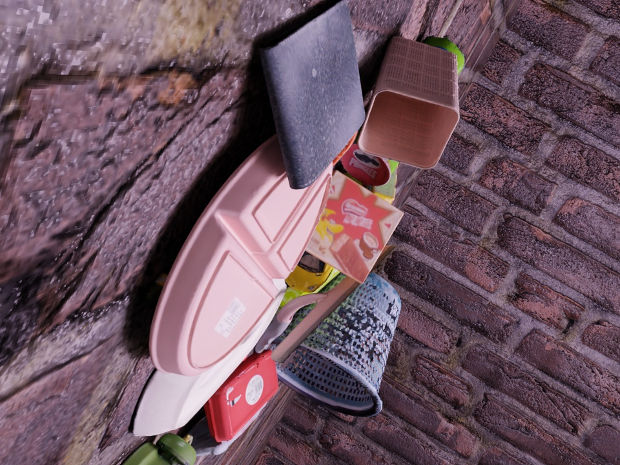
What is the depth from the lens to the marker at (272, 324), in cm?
83.3
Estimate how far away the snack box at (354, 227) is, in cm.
68.0
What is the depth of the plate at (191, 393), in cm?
64.5
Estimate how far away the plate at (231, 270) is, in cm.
48.2
